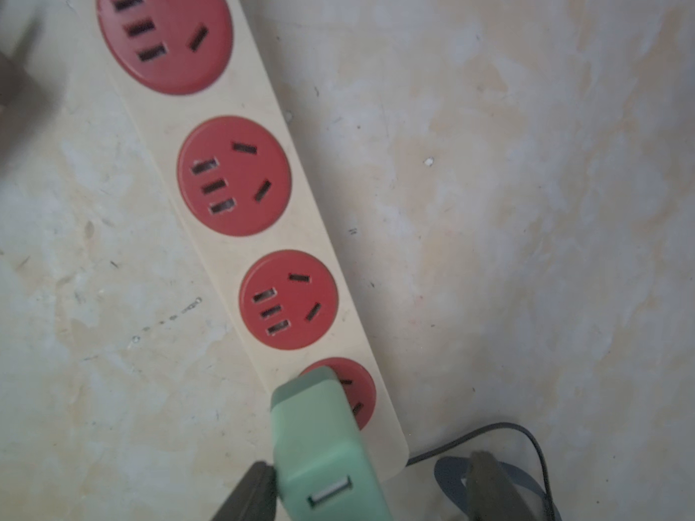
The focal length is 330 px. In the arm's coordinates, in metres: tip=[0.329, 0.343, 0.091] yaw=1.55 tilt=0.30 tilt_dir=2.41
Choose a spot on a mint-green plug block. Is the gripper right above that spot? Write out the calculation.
Mint-green plug block: at (322, 444)
Going straight down, the gripper lands at: (358, 467)
Gap right in the image ≈ -0.009 m
Gap up in the image ≈ 0.007 m
Image right, in the arm's axes = (cos(yaw), sin(yaw)) = (cos(1.55), sin(1.55)) = (0.021, 1.000)
Image up, in the arm's axes = (-sin(yaw), cos(yaw)) = (-1.000, 0.021)
Move = gap right × image right + gap up × image up = -0.009 × (0.021, 1.000) + 0.007 × (-1.000, 0.021) = (-0.007, -0.009) m
Target = tip + move = (0.329, 0.343) + (-0.007, -0.009) = (0.322, 0.334) m
Length of the move = √((-0.007)² + (-0.009)²) = 0.011 m
Lined up (within 0.02 m)? 0.011 < 0.02, so yes
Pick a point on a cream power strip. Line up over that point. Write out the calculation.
Cream power strip: at (197, 103)
Going straight down, the gripper lands at: (358, 467)
Gap right in the image ≈ -0.044 m
Gap up in the image ≈ 0.096 m
Image right, in the arm's axes = (cos(yaw), sin(yaw)) = (cos(1.55), sin(1.55)) = (0.021, 1.000)
Image up, in the arm's axes = (-sin(yaw), cos(yaw)) = (-1.000, 0.021)
Move = gap right × image right + gap up × image up = -0.044 × (0.021, 1.000) + 0.096 × (-1.000, 0.021) = (-0.097, -0.042) m
Target = tip + move = (0.329, 0.343) + (-0.097, -0.042) = (0.232, 0.301) m
Length of the move = √((-0.097)² + (-0.042)²) = 0.106 m
Lined up already (within 0.02 m)? 0.106 ≥ 0.02, so no
